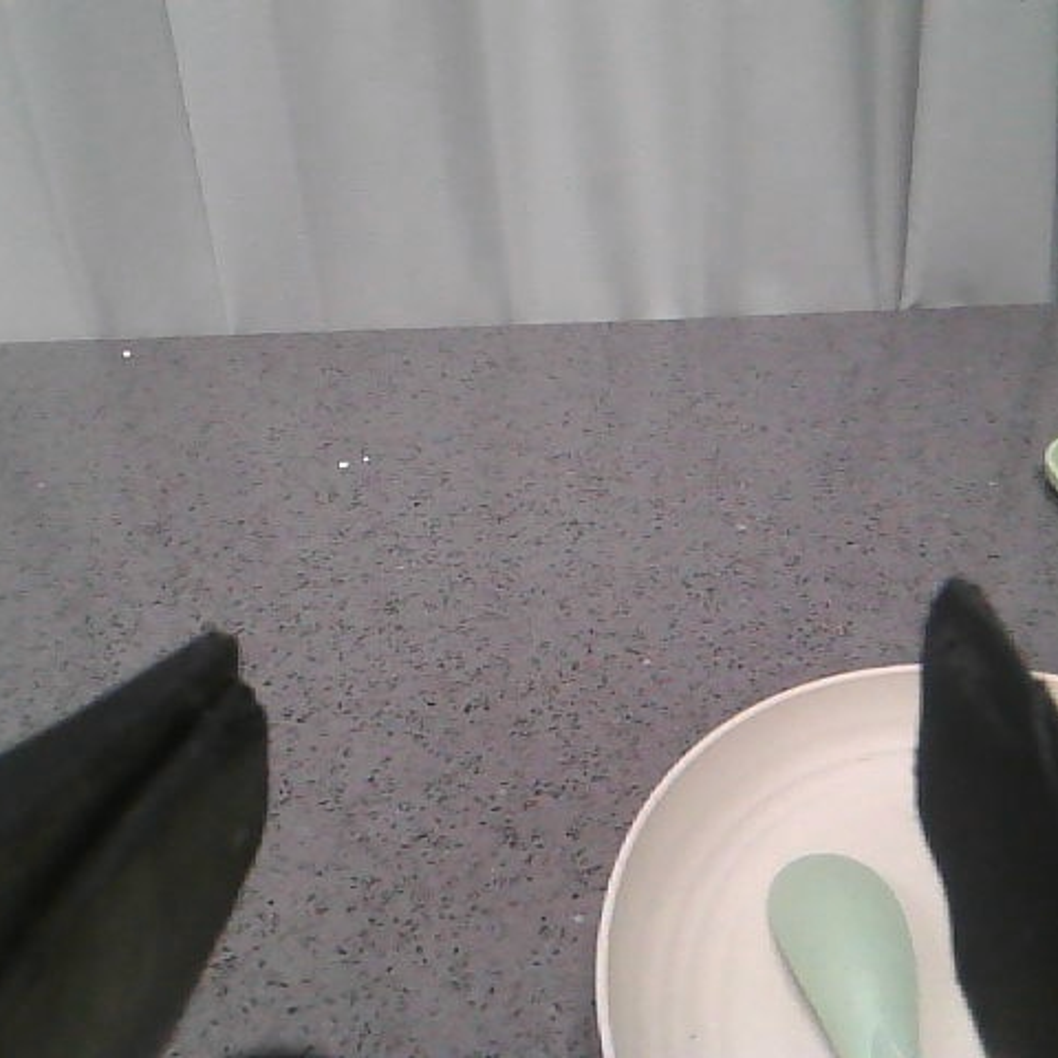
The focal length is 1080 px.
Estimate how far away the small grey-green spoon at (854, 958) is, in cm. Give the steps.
Physical size ≈ 3.2 cm
Opposite edges: (797, 977), (910, 940)
Apparent size = √((910 - 797)² + (977 - 940)²) = 119 px
Depth = focal length · physical size / apparent size = 1080 · 3.2 / 119 = 29.0 cm
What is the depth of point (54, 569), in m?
0.48
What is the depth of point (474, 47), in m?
0.62
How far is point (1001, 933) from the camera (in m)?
0.09
